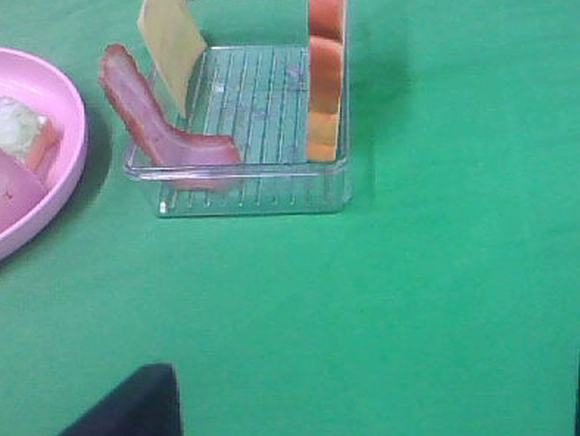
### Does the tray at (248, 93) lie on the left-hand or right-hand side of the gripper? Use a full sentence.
With respect to the fingers, the tray at (248, 93) is located on the left.

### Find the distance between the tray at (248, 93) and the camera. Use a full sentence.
The depth at the tray at (248, 93) is 54.4 centimetres.

